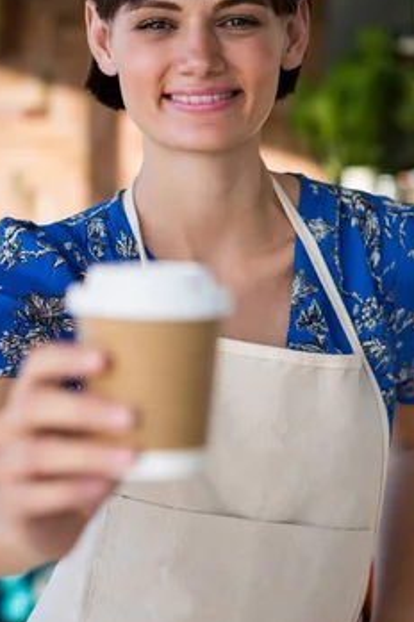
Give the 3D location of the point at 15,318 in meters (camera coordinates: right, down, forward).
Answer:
(-0.16, 0.01, 1.21)

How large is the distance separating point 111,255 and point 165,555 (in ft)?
0.94

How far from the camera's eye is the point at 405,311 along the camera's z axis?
1.47 metres

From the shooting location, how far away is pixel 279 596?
53.8 inches

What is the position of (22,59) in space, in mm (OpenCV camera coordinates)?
(-901, -1227, 7141)

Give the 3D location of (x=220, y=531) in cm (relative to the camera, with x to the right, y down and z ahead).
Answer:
(1, 21, 136)

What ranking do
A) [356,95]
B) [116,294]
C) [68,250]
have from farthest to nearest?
[356,95]
[68,250]
[116,294]

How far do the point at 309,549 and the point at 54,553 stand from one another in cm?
53

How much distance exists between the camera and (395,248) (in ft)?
4.82

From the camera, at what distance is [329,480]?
1.40 m

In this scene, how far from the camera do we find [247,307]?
1.42 m

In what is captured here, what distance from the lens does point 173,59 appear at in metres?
1.31

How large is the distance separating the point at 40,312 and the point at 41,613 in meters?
0.32

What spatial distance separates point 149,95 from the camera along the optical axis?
1328 mm

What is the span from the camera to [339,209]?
4.91ft

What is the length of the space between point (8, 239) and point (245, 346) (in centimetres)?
25

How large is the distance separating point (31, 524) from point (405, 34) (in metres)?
7.09

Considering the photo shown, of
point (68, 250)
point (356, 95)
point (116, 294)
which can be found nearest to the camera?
point (116, 294)

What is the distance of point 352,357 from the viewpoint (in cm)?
140

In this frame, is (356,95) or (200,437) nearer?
(200,437)

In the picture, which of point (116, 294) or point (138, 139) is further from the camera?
point (138, 139)

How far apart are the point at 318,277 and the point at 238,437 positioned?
7.2 inches
